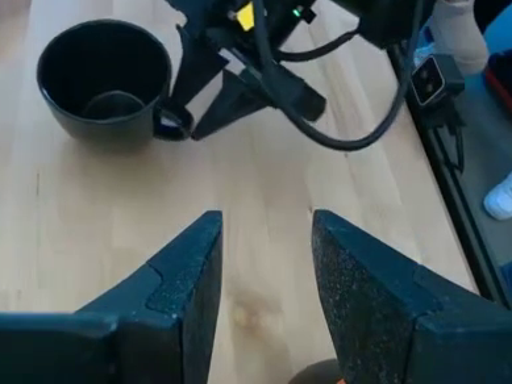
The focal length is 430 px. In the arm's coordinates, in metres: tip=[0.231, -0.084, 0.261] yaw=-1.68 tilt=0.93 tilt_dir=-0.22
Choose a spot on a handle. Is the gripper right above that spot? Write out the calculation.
Handle: pixel (171, 112)
Spot straight below the gripper: (191, 361)
Offset right in the picture ≈ -0.030 m
Offset up in the picture ≈ 0.195 m
Picture right, in the arm's axes = (cos(yaw), sin(yaw)) = (cos(-1.68), sin(-1.68)) = (-0.109, -0.994)
Picture up, in the arm's axes = (-sin(yaw), cos(yaw)) = (0.994, -0.109)
Move = offset right * picture right + offset up * picture up = -0.030 * (-0.109, -0.994) + 0.195 * (0.994, -0.109) = (0.197, 0.009) m
Target = tip + move = (0.231, -0.084) + (0.197, 0.009) = (0.428, -0.075) m
Length of the move = sqrt(0.197^2 + 0.009^2) = 0.197 m
Lined up (within 0.02 m)? 0.197 >= 0.02, so no
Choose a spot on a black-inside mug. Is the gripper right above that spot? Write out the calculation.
Black-inside mug: pixel (104, 62)
Spot straight below the gripper: (191, 361)
Offset right in the picture ≈ -0.099 m
Offset up in the picture ≈ 0.254 m
Picture right, in the arm's axes = (cos(yaw), sin(yaw)) = (cos(-1.68), sin(-1.68)) = (-0.109, -0.994)
Picture up, in the arm's axes = (-sin(yaw), cos(yaw)) = (0.994, -0.109)
Move = offset right * picture right + offset up * picture up = -0.099 * (-0.109, -0.994) + 0.254 * (0.994, -0.109) = (0.263, 0.071) m
Target = tip + move = (0.231, -0.084) + (0.263, 0.071) = (0.494, -0.013) m
Length of the move = sqrt(0.263^2 + 0.071^2) = 0.272 m
Lined up (within 0.02 m)? 0.272 >= 0.02, so no
